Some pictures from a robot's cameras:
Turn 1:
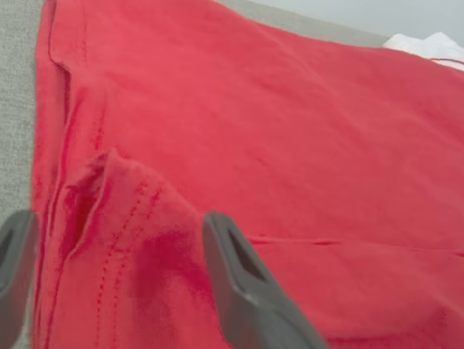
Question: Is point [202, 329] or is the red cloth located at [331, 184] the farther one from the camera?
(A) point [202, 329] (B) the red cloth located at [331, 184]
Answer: B

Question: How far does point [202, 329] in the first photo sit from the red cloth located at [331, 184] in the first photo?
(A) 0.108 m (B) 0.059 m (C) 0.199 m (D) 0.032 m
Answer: A

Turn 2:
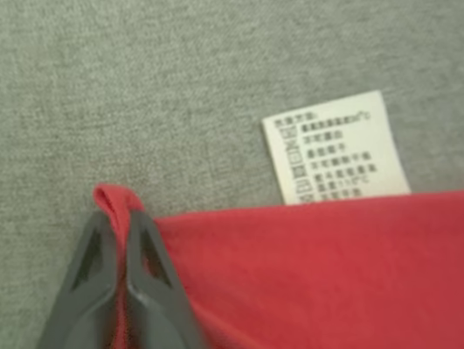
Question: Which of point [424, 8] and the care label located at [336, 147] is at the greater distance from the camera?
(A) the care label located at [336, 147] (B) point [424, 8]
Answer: B

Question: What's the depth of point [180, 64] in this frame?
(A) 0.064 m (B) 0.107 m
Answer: B

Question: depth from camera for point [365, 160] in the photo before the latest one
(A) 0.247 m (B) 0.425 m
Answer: A

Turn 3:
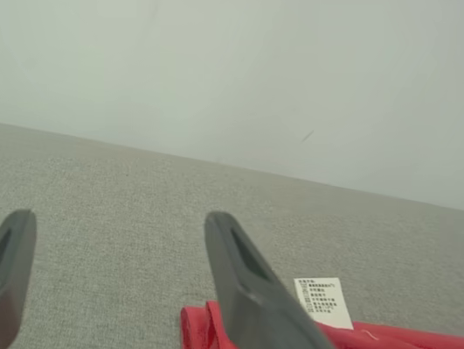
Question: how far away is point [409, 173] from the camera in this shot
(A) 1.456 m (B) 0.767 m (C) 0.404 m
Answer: B

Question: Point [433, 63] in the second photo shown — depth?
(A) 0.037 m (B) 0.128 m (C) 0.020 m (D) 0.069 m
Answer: B

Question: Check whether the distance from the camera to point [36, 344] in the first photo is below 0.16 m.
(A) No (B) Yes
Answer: B

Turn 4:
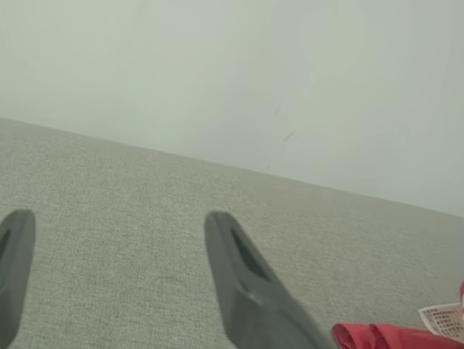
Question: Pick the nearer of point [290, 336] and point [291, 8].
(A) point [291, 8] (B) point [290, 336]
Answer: B

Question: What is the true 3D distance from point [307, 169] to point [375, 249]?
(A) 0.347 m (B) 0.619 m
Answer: A

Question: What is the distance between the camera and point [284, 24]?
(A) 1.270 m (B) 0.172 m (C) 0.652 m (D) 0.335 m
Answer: C

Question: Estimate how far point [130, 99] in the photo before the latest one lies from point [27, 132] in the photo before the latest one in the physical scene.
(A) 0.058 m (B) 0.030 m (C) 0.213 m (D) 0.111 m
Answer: C

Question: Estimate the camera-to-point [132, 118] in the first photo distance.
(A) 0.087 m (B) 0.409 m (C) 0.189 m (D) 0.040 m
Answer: C

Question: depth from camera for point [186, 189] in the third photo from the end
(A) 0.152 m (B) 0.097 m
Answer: B

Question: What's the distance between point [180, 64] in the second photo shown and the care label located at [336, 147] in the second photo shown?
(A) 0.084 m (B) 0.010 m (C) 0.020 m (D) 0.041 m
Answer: D

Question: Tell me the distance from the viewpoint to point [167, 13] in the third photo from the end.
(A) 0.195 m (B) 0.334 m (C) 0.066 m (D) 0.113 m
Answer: D

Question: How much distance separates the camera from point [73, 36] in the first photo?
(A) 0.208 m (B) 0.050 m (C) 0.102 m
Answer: A

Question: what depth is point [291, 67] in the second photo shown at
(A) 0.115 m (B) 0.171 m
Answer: A

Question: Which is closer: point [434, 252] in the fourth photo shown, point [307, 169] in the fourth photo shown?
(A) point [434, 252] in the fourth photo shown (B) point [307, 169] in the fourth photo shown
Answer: A

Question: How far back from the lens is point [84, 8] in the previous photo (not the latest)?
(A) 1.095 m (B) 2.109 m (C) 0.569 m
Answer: C

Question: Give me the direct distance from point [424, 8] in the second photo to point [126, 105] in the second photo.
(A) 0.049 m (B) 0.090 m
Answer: B

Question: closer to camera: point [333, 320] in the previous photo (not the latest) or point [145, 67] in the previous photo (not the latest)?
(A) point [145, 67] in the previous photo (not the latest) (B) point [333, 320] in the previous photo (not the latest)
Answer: B

